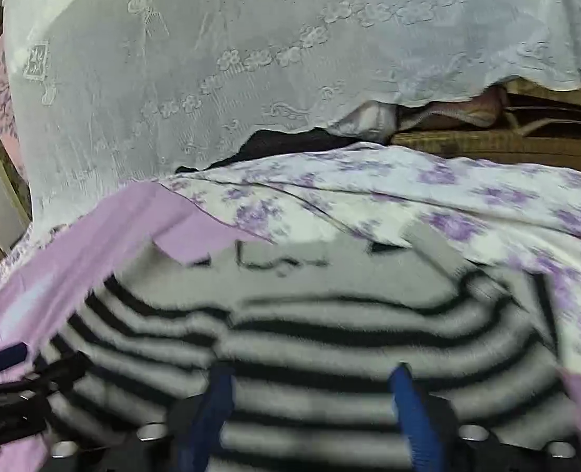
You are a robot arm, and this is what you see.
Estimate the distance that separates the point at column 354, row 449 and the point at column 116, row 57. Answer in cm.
about 82.9cm
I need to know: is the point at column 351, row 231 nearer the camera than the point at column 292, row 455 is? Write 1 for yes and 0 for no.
0
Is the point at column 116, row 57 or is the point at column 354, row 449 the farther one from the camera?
the point at column 116, row 57
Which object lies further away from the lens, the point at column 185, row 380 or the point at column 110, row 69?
the point at column 110, row 69
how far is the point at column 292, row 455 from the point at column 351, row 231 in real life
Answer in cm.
about 21.0cm
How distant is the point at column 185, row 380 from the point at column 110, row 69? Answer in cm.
about 75.1cm
